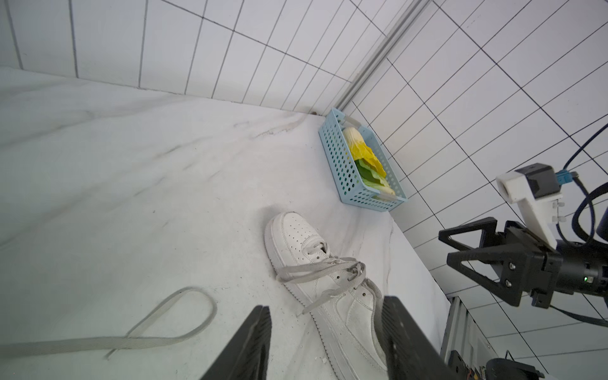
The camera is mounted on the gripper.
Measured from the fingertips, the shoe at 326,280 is 21.6 centimeters away.
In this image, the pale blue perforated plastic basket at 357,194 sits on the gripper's right.
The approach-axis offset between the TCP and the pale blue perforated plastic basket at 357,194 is 39.5 centimeters.
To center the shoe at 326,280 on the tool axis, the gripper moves 1.6 centimeters to the right and 15.2 centimeters down.
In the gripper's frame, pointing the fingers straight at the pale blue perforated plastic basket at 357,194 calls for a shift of 10.5 centimeters to the right and 15.2 centimeters down.
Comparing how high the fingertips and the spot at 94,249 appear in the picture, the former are lower.
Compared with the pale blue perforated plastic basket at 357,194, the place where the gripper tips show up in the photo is lower.
